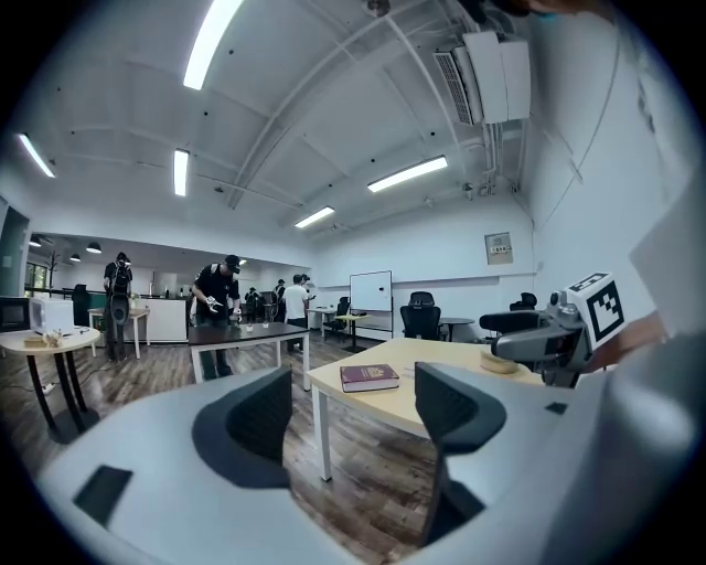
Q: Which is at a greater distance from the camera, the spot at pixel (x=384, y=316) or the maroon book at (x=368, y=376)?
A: The spot at pixel (x=384, y=316) is more distant.
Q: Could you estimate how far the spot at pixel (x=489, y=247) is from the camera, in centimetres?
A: The spot at pixel (x=489, y=247) sits about 243.3 cm away.
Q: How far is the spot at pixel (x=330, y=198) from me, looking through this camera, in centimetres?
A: That's 339.0 cm.
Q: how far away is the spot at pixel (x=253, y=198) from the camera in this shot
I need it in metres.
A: About 3.345 m.
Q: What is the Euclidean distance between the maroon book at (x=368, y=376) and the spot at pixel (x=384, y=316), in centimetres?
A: Just about 329.7 cm.
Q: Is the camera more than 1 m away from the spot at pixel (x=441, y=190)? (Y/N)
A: Y.
